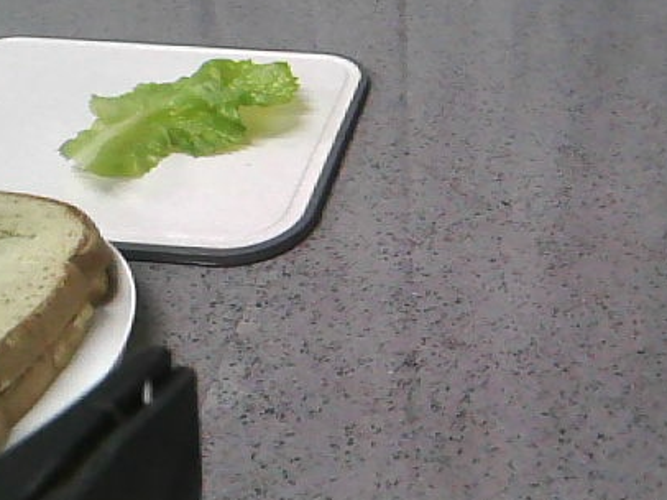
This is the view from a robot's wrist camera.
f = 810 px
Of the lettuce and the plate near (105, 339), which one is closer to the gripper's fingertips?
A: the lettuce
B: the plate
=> B
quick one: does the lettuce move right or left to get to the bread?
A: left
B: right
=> A
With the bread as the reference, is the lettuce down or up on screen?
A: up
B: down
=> A
